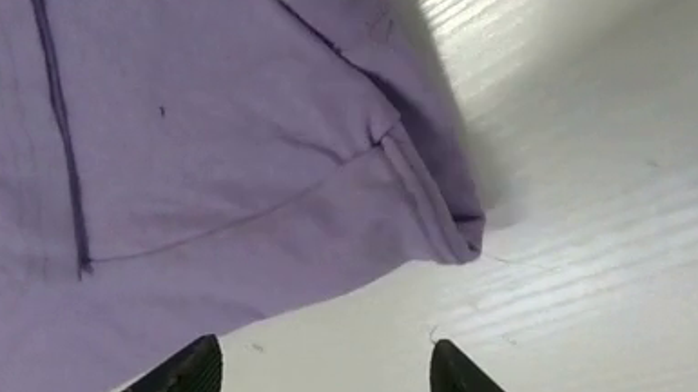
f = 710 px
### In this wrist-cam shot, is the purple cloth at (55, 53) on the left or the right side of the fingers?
left

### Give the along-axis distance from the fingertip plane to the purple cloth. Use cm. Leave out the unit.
12.8

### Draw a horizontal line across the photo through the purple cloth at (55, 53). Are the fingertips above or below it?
below

